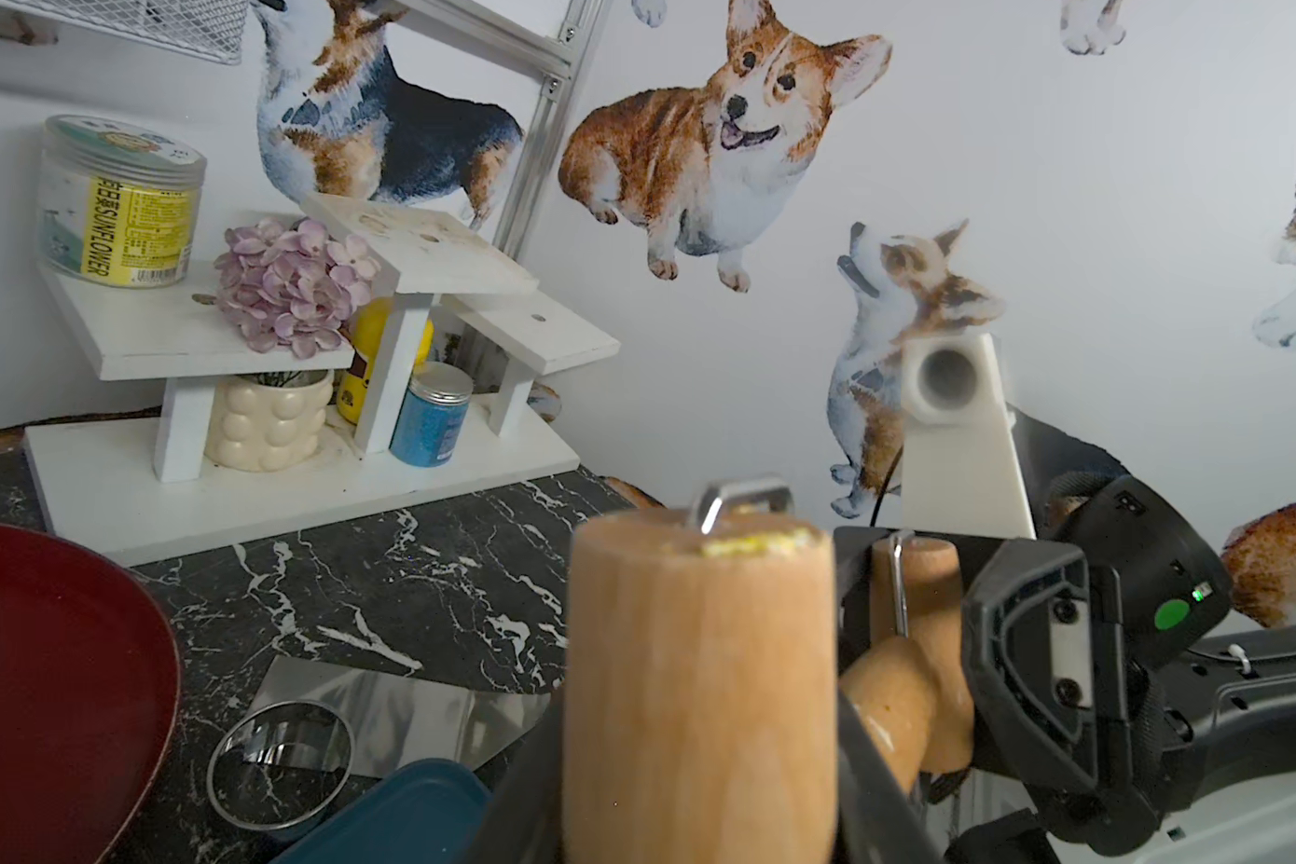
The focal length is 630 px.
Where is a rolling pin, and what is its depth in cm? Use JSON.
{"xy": [699, 802], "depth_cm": 6.0}
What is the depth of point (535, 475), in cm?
74.0
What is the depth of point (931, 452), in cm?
26.8
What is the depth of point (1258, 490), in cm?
54.7
